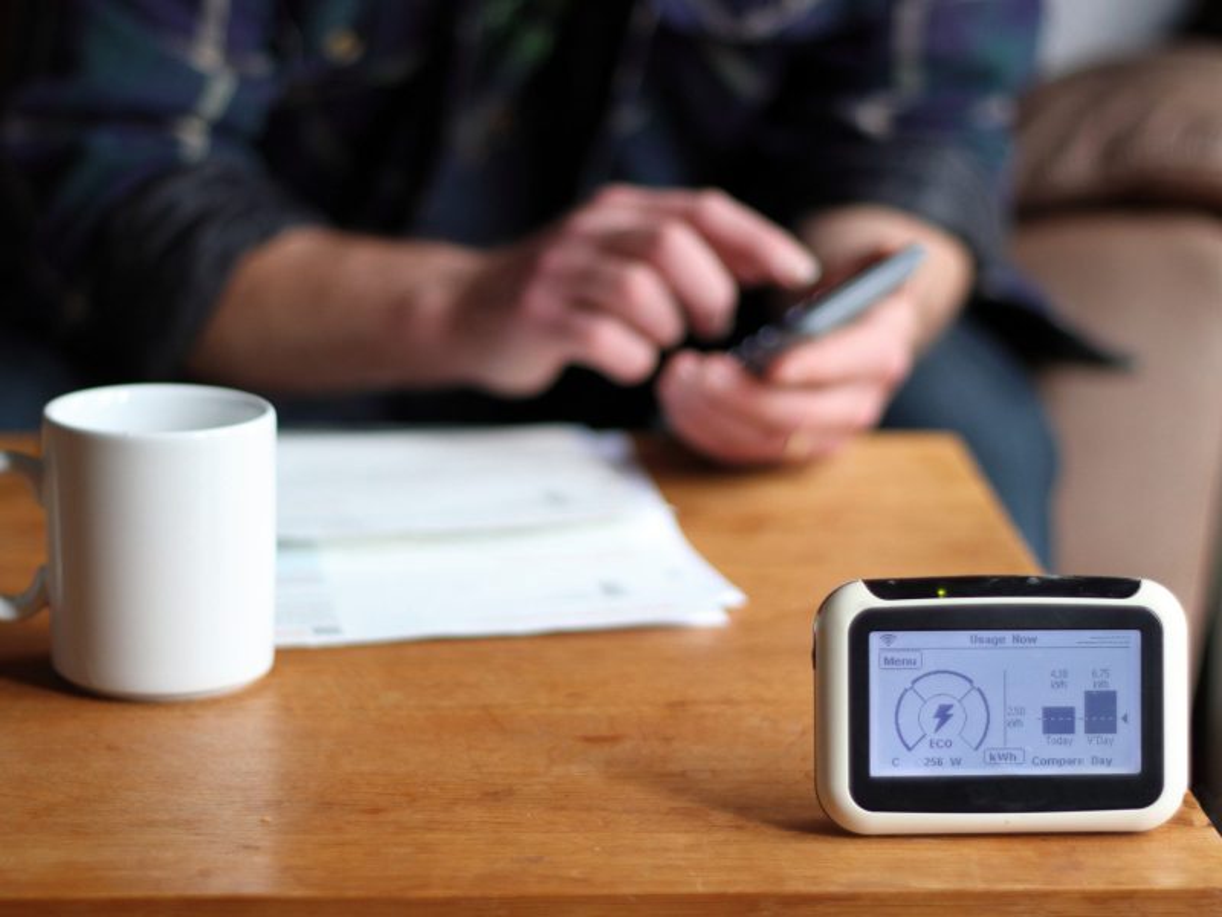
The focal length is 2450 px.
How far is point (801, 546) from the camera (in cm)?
109.4
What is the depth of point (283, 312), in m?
1.386
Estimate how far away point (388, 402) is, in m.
1.614
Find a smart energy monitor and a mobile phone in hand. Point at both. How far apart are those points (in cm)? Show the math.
Smart energy monitor: at (1001, 705), depth ~ 80.9 cm
Mobile phone in hand: at (828, 309), depth ~ 116.1 cm
Offset across the image ~ 15.4 cm
Depth offset = 116.1 - 80.9 = 35.2 cm
Straight-line distance = sqrt(offset across the image**2 + depth offset**2) = sqrt(15.4**2 + 35.2**2) = 38.4 cm
